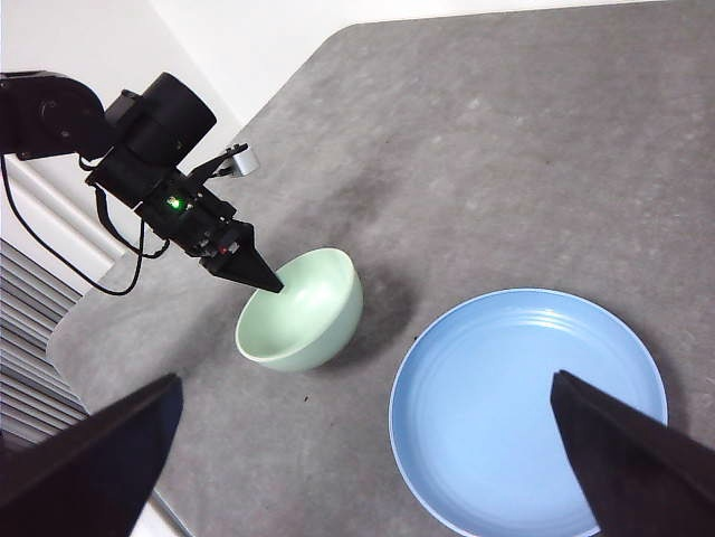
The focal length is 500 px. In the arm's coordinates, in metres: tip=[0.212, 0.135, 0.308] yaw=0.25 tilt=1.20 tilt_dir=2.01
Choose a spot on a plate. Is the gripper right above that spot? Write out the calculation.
Plate: pixel (525, 415)
Where the gripper would land: below the image
Gap right in the image ≈ 0.001 m
Gap up in the image ≈ 0.127 m
Image right, in the arm's axes = (cos(yaw), sin(yaw)) = (cos(0.25), sin(0.25)) = (0.969, 0.247)
Image up, in the arm's axes = (-sin(yaw), cos(yaw)) = (-0.247, 0.969)
Move = gap right · image right + gap up · image up = 0.001 · (0.969, 0.247) + 0.127 · (-0.247, 0.969) = (-0.030, 0.123) m
New position = tip + move = (0.212, 0.135) + (-0.030, 0.123) = (0.182, 0.258) m
Length of the move = √((-0.030)² + 0.123²) = 0.127 m
Lined up (within 0.02 m)? 0.127 ≥ 0.02, so no
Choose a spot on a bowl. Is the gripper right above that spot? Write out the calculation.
Bowl: pixel (303, 314)
Where the gripper would land: below the image
Gap right in the image ≈ -0.195 m
Gap up in the image ≈ 0.276 m
Image right, in the arm's axes = (cos(yaw), sin(yaw)) = (cos(0.25), sin(0.25)) = (0.969, 0.247)
Image up, in the arm's axes = (-sin(yaw), cos(yaw)) = (-0.247, 0.969)
Move = gap right · image right + gap up · image up = -0.195 · (0.969, 0.247) + 0.276 · (-0.247, 0.969) = (-0.257, 0.219) m
New position = tip + move = (0.212, 0.135) + (-0.257, 0.219) = (-0.045, 0.354) m
Length of the move = √((-0.257)² + 0.219²) = 0.338 m
Lined up (within 0.02 m)? 0.338 ≥ 0.02, so no
